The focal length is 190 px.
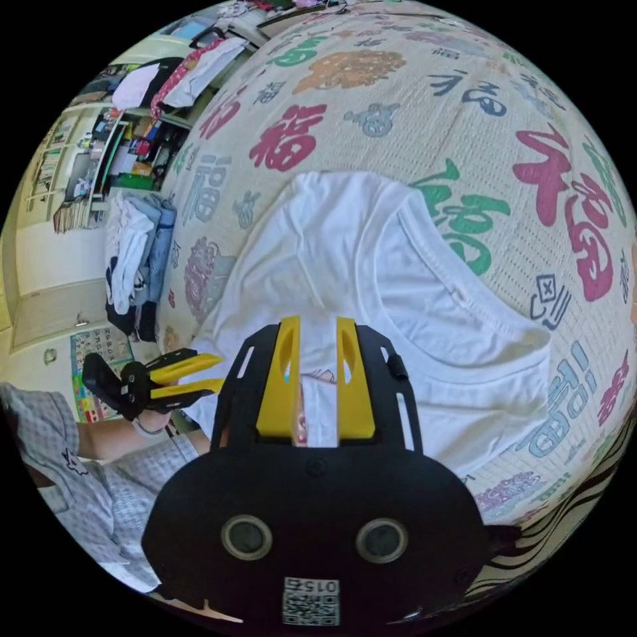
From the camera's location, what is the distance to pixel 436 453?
15.9 centimetres

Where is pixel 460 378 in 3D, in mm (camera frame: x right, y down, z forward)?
(129, 51, 139)

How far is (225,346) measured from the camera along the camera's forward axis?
0.945 ft

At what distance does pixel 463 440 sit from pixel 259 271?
1.035 feet

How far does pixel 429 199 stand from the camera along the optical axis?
124 millimetres

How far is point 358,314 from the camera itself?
0.573ft

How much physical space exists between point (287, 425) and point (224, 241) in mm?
286

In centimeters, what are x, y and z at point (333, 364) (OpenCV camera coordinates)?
(1.5, 4.4, 19.8)

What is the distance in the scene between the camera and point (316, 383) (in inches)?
8.38

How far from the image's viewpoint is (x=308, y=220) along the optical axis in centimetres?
18.3

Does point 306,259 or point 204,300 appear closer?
point 306,259

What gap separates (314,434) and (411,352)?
0.173 metres

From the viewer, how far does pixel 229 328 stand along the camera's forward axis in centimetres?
27.4

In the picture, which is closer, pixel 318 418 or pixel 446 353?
pixel 446 353

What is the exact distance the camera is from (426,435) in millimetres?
161

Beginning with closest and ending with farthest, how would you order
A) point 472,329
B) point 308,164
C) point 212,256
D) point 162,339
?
1. point 472,329
2. point 308,164
3. point 212,256
4. point 162,339

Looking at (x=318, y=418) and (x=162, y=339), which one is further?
(x=162, y=339)

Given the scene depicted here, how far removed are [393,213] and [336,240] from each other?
0.061 m

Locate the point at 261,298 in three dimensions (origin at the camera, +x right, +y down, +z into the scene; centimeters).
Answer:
(-7.6, -3.1, 23.2)

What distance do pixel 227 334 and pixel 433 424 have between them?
30.7cm

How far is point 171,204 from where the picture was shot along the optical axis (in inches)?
13.43

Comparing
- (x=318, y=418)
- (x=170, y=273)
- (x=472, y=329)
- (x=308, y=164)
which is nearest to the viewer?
(x=472, y=329)

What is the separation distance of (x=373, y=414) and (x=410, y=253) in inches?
5.36
